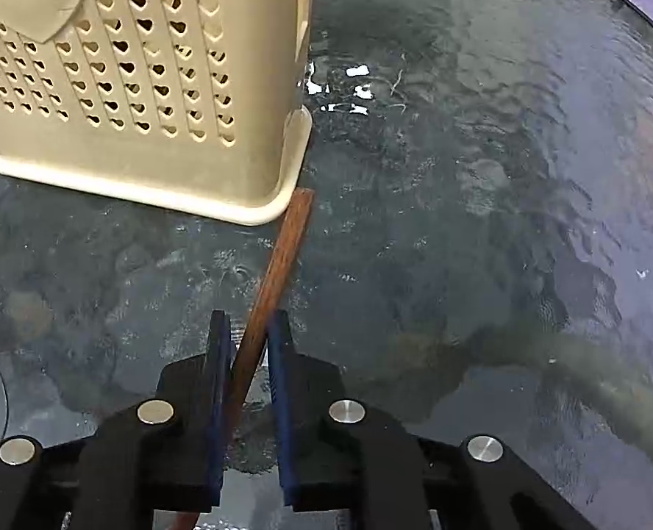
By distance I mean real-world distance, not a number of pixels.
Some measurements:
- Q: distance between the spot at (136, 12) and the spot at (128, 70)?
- Roughly 2.2 centimetres
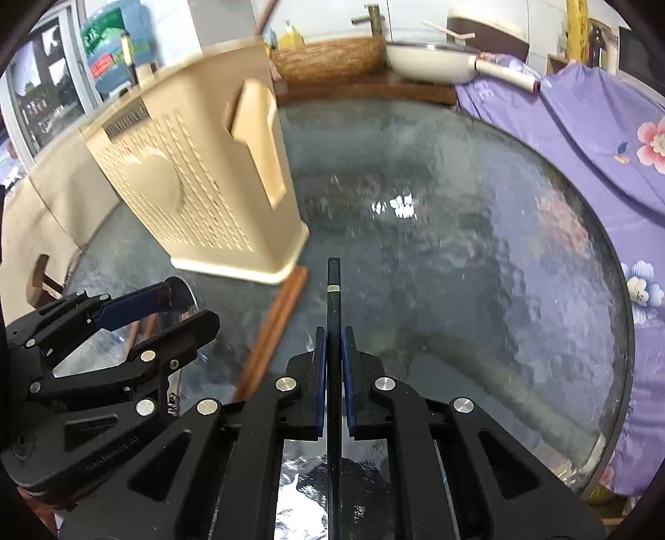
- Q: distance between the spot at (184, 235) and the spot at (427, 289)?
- Roughly 18.3 centimetres
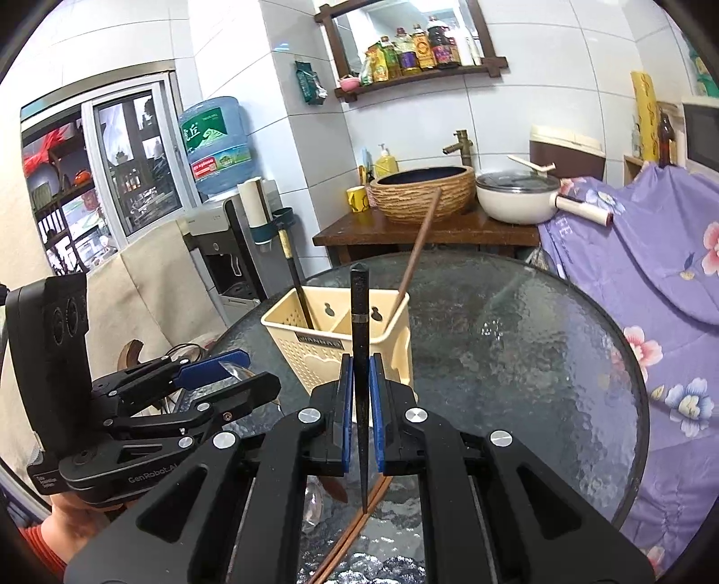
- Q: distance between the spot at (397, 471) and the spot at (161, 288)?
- Roughly 122.1 centimetres
